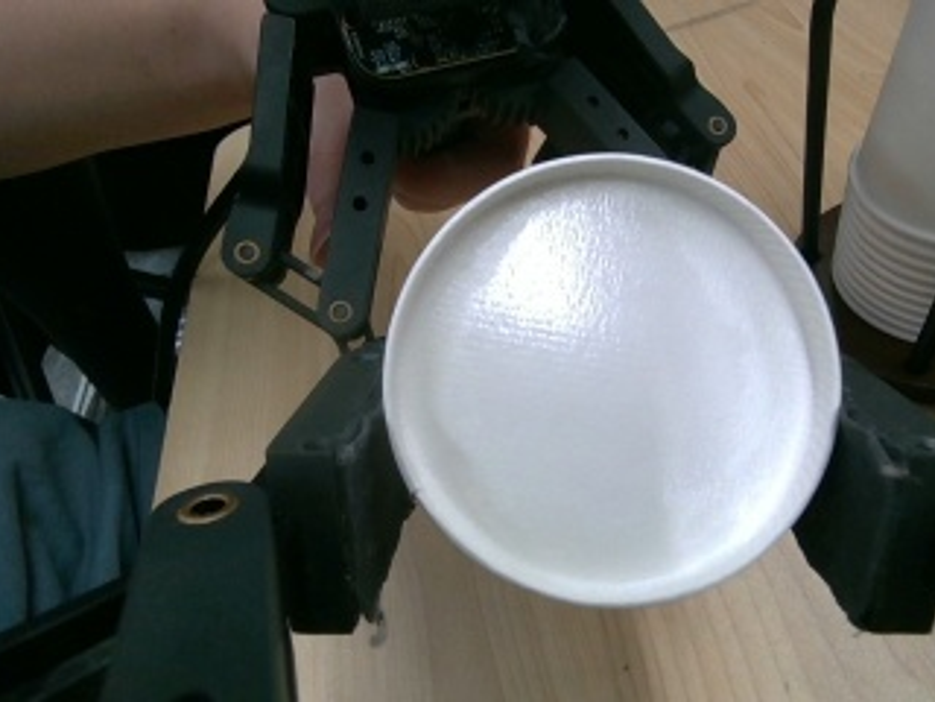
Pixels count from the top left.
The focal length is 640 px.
Can the hand, opened 5 inches, get around the white paper cup seen at (x=612, y=367)?
Answer:
Yes
In this picture, how far from the camera is the white paper cup seen at (x=612, y=367), in inches? Reply in plain English.
Answer:
I'd say 3.1 inches.
